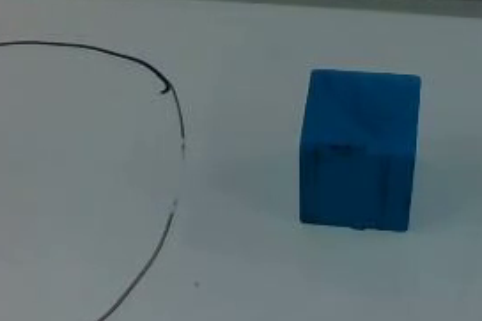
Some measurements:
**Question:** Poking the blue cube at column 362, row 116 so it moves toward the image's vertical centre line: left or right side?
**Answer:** Right

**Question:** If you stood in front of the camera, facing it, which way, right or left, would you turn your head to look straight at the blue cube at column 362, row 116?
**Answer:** Left

